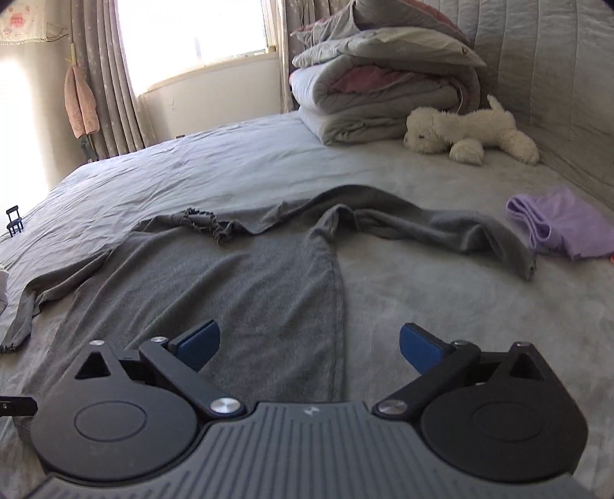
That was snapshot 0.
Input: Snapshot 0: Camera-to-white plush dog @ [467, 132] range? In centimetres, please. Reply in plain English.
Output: Looks like 51.7 centimetres.
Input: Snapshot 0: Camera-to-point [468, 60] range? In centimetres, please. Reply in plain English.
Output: Somewhere near 56.4 centimetres.
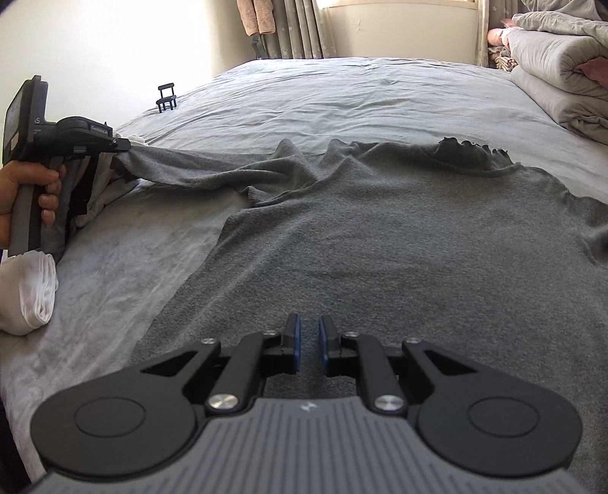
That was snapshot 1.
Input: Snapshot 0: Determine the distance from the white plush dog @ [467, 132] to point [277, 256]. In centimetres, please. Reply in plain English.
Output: About 50.8 centimetres apart.
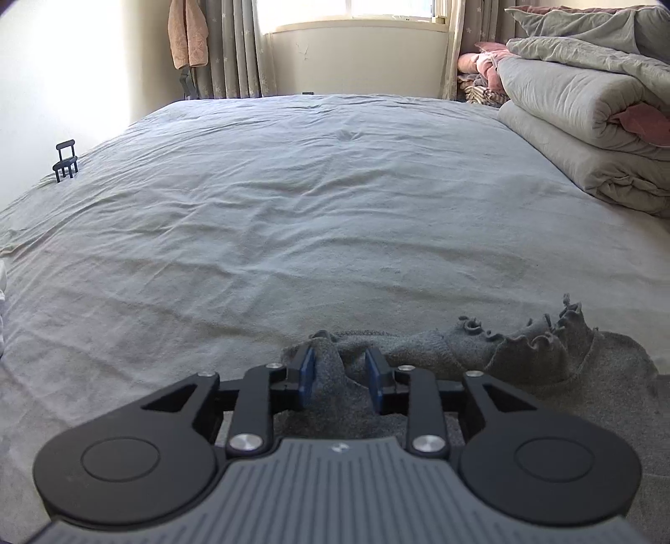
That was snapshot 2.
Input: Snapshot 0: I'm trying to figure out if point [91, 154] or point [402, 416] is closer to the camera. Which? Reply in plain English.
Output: Point [402, 416] is nearer.
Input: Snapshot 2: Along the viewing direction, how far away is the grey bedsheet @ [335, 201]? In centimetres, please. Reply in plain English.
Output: It's roughly 36.4 centimetres from the lens.
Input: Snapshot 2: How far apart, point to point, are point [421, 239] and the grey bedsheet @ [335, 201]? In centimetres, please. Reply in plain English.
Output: My estimate is 12.1 centimetres.
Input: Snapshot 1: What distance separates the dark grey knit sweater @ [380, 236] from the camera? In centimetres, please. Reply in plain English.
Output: Close to 21.9 centimetres.
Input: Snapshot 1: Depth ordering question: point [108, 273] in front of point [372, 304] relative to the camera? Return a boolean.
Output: False
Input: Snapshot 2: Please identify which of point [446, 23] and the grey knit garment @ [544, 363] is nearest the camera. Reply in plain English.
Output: Looks like the grey knit garment @ [544, 363].
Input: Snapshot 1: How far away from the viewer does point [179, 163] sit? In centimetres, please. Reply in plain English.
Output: Approximately 34.2 centimetres.
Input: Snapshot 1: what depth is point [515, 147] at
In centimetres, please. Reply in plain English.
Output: Roughly 31.6 centimetres.
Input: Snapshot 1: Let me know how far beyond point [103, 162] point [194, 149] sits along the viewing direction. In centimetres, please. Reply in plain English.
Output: About 12.4 centimetres.
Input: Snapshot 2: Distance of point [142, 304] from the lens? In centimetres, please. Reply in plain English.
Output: It's 23.0 centimetres away.
